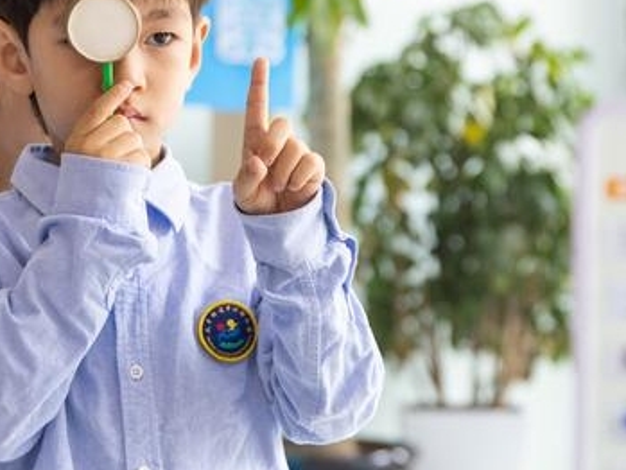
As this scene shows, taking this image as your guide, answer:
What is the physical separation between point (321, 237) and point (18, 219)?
8.7 inches

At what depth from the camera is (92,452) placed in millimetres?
1387

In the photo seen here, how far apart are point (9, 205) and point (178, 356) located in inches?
6.3

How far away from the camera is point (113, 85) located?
4.39 feet

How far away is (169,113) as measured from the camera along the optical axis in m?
1.38

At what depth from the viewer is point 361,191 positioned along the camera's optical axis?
498cm

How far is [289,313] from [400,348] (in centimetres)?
369

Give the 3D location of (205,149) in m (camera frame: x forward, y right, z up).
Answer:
(5.31, -0.27, 0.21)

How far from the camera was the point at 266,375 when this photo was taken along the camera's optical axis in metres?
1.40

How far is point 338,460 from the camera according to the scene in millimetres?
4620

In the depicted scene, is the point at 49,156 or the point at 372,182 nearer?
the point at 49,156

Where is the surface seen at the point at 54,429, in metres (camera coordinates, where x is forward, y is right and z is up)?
(1.38, -0.17, -0.13)

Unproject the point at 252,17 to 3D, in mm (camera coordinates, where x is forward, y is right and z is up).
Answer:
(4527, -131, 469)

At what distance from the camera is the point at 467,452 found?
502 cm

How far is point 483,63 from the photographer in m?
5.63

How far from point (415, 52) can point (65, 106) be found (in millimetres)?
3694

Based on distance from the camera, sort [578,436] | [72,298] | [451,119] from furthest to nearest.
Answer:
[451,119] → [578,436] → [72,298]

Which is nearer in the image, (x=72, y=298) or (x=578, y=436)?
(x=72, y=298)

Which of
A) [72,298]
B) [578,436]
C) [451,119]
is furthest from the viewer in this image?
[451,119]

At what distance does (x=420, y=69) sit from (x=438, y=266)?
0.49 meters

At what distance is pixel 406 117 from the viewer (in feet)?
16.0

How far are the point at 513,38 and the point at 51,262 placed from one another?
3774mm

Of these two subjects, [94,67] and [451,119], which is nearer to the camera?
[94,67]
